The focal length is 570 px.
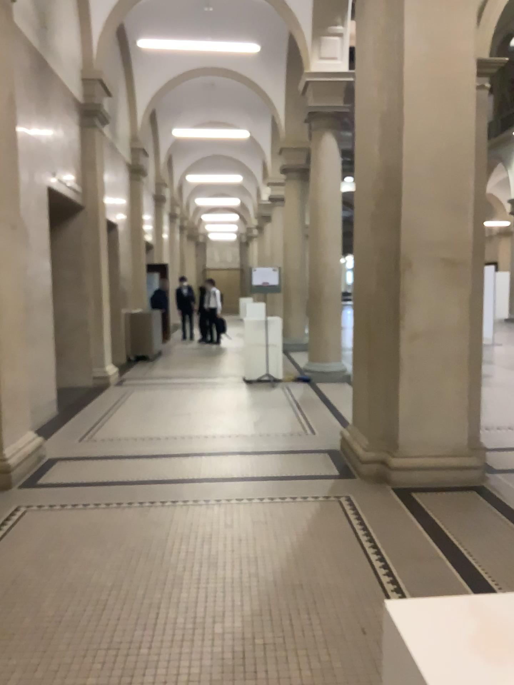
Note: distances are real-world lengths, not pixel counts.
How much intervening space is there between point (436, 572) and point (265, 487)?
5.12 ft

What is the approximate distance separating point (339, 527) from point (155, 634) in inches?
58.2

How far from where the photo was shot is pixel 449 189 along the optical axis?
4.30 metres

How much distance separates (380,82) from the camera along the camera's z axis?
172 inches

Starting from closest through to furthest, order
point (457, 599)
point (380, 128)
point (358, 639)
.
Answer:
point (457, 599), point (358, 639), point (380, 128)

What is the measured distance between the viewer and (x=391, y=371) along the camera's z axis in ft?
15.0

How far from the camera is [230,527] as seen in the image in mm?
3629

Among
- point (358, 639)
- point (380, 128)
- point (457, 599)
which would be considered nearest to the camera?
point (457, 599)

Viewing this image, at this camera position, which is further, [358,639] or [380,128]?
[380,128]

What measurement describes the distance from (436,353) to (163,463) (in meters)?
2.40

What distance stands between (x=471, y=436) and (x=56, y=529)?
3.14 meters

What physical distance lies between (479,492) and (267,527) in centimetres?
164

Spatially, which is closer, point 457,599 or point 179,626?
point 457,599

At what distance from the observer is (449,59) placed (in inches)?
165

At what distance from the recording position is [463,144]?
430 cm

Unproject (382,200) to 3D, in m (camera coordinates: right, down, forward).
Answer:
(0.99, -1.05, 4.48)

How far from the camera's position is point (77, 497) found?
413cm

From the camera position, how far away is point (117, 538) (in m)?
3.48

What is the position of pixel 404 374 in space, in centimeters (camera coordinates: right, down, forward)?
(115, 31, 443)

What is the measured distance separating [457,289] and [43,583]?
3.41m

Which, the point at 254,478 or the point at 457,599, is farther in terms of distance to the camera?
the point at 254,478

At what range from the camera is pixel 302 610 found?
2705mm

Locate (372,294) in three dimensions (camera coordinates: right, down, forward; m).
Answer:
(0.93, -0.32, 4.59)
